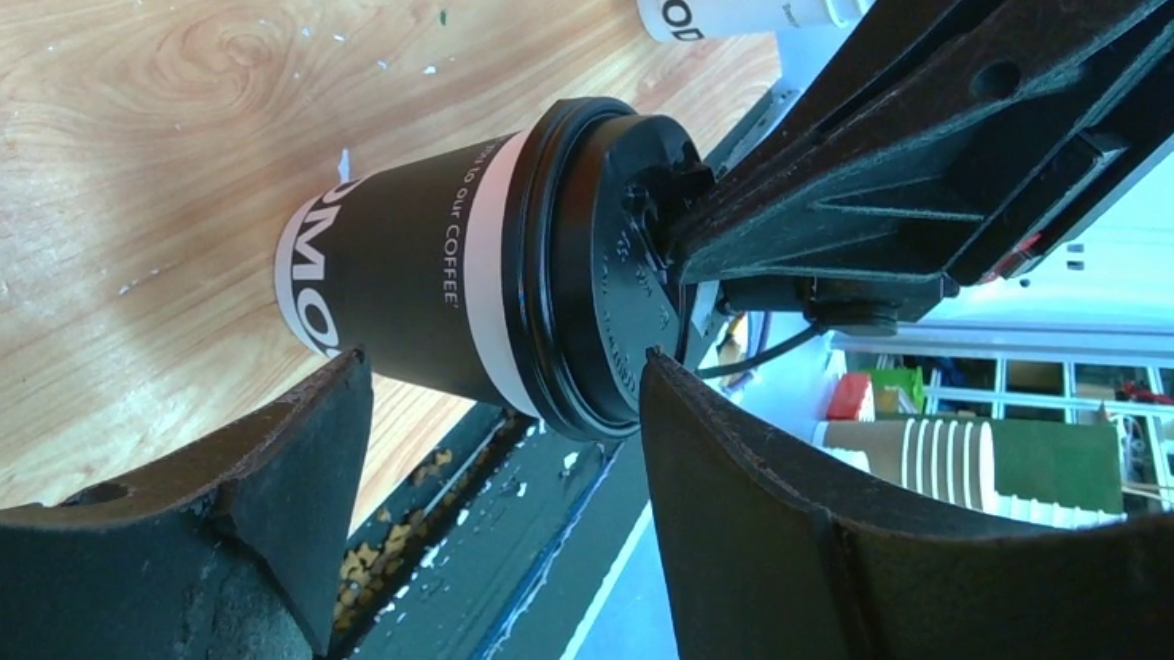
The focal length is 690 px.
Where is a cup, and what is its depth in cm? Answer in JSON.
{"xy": [463, 263], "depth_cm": 15.8}
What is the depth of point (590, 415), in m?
0.16
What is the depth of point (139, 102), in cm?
19.2
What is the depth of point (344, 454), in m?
0.12
